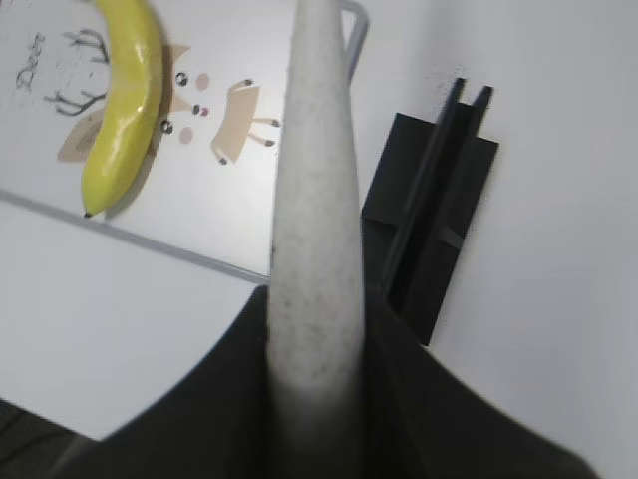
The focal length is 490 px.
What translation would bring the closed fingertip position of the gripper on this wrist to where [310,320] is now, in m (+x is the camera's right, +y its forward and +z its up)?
(-0.001, -0.034, 0.008)

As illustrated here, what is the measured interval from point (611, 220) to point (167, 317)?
0.335 metres

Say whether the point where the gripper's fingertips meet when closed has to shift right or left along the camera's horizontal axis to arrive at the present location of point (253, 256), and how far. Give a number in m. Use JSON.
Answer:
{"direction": "left", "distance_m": 0.051}

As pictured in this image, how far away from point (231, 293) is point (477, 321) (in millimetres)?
185

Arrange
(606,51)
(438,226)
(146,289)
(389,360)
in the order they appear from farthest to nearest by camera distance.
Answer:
(146,289) > (606,51) > (438,226) > (389,360)

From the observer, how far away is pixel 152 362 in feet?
1.281

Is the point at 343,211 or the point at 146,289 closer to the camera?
the point at 343,211

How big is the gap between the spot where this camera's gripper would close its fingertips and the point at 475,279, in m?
0.261

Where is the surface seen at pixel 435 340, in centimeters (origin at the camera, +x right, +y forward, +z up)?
(8.4, 36.0, -8.8)

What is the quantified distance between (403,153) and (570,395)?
0.682ft

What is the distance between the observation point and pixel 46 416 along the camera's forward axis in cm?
40.3

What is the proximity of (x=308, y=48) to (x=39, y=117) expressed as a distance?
0.376m

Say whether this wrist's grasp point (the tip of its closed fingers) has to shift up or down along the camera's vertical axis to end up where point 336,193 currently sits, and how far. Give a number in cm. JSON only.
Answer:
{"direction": "up", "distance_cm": 3.1}

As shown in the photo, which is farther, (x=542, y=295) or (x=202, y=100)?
(x=202, y=100)

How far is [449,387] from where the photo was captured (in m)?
0.076

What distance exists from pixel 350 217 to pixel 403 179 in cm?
27.4

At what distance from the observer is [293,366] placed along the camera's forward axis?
0.284ft

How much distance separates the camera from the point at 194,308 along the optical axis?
15.18 inches

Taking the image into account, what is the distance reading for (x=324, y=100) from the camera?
0.098m

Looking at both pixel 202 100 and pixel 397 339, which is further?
pixel 202 100

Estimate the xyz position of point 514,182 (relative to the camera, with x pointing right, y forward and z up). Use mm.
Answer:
(139, 352, 28)

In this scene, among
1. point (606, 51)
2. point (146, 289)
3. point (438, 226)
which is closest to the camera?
point (438, 226)

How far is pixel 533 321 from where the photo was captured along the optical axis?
350 mm

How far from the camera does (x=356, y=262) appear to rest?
9.5 centimetres

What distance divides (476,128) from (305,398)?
0.629 ft

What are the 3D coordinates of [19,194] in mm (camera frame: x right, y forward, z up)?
(-247, 404, 22)

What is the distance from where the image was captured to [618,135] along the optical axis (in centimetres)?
34.2
